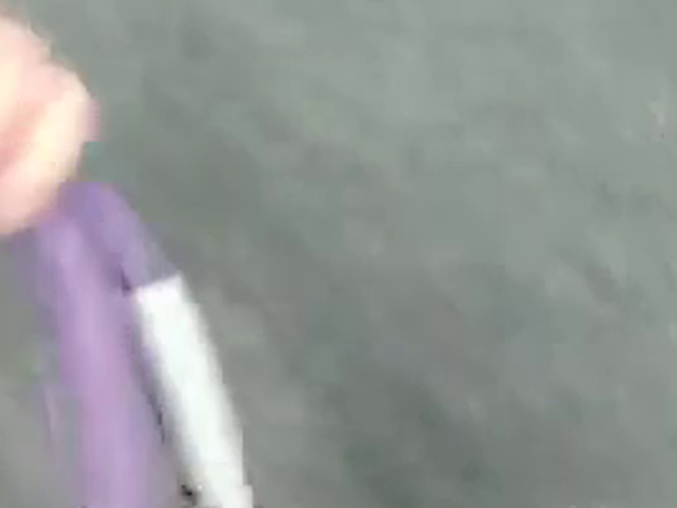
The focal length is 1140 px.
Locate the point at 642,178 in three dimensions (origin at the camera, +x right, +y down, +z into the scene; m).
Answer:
(0.094, -0.023, 0.368)

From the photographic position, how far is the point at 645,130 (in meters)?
0.37

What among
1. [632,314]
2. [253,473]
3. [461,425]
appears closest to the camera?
[253,473]

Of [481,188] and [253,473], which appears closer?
[253,473]

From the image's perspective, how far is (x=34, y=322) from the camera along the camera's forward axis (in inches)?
10.84

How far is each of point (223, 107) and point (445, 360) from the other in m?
0.09

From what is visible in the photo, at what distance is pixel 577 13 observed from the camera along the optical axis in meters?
0.38

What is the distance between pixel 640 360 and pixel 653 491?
39mm

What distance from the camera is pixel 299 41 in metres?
0.33

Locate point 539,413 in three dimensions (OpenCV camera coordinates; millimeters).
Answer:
(57, 46, 330)

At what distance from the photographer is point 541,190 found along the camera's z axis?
0.35 meters

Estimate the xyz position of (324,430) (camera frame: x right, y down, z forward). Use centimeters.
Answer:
(-0.4, 4.7, 30.0)

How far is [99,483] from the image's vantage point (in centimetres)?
10.7

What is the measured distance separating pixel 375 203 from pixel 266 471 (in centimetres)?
8.4

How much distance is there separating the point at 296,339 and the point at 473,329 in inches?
2.17

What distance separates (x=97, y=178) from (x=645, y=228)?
0.566 ft

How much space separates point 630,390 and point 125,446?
0.26 meters

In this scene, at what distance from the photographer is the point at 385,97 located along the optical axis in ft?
1.10

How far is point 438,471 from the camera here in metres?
0.31

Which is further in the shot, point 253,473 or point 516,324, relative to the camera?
point 516,324

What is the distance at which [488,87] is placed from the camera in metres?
0.35

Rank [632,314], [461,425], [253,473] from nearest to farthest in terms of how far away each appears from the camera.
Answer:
[253,473] < [461,425] < [632,314]
